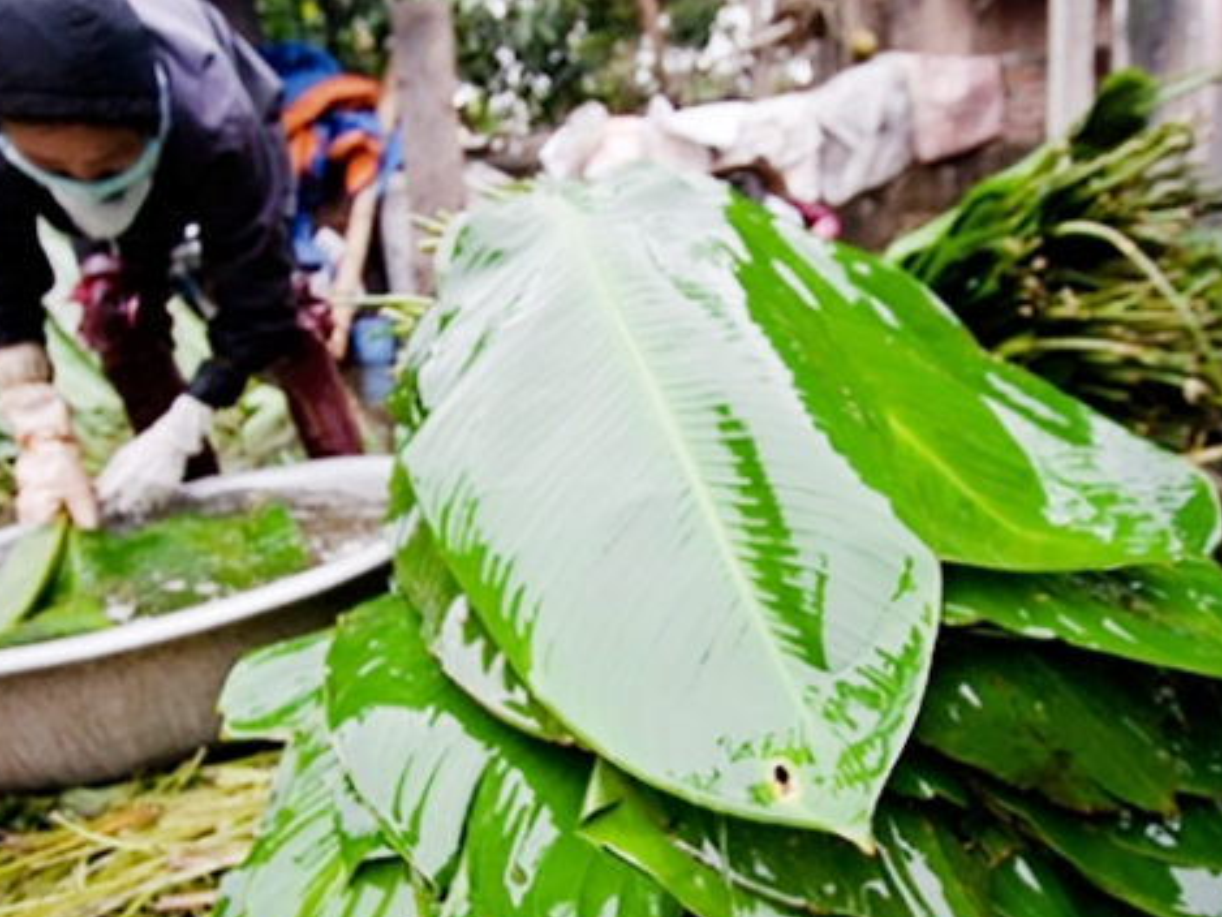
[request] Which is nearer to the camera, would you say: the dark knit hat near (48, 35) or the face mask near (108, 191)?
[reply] dark knit hat
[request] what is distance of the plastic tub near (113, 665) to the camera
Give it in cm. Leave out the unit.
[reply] 100.8
